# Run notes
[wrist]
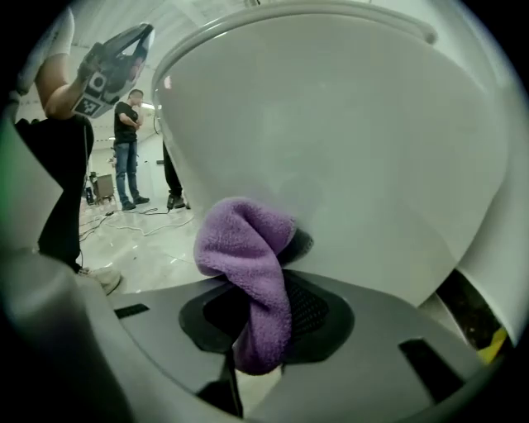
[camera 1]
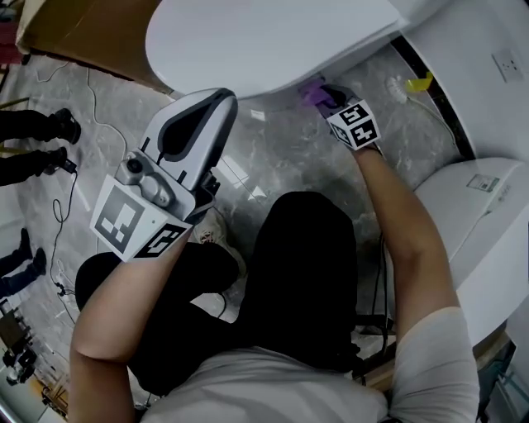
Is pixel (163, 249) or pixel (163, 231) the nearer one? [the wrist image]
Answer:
pixel (163, 249)
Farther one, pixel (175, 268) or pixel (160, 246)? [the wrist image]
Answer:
pixel (160, 246)
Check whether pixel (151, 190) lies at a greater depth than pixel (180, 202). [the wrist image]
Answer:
yep
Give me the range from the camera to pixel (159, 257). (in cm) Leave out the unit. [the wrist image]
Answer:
40.3
